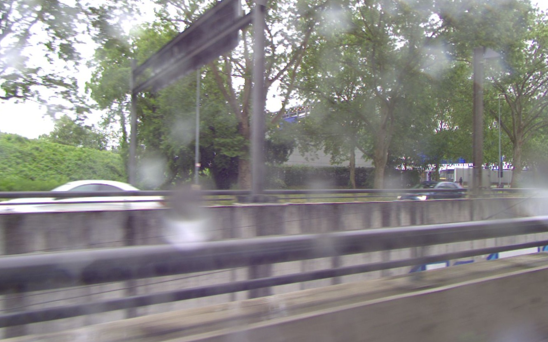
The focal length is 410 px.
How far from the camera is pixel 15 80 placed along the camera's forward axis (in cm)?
2095

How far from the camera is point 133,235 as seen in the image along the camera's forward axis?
366 inches

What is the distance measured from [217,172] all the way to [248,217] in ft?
107

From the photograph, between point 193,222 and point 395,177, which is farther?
point 395,177

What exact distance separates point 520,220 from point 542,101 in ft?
104

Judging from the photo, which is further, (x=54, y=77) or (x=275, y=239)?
(x=54, y=77)

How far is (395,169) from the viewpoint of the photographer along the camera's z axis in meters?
63.3

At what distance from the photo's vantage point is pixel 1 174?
2807cm

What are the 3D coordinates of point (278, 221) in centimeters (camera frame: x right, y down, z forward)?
(10, 136, 1132)

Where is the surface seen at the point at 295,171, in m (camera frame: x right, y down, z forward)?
(2.70, 0.01, 52.01)

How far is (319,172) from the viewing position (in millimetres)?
53958

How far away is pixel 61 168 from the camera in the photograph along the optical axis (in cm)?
4323

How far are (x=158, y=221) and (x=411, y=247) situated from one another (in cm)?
955

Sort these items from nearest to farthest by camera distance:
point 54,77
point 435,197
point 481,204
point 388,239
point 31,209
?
1. point 31,209
2. point 388,239
3. point 435,197
4. point 481,204
5. point 54,77

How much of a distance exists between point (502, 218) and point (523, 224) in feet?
6.15

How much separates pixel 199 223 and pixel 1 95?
1714 centimetres

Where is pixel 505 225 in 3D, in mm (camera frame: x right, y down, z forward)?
(10122, 2294, 18741)

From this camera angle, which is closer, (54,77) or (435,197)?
(435,197)

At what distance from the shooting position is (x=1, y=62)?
1990 cm

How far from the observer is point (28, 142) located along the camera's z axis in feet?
136

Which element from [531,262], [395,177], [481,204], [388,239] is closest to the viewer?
[388,239]

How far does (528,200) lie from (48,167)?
39265 mm

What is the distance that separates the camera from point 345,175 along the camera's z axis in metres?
57.3
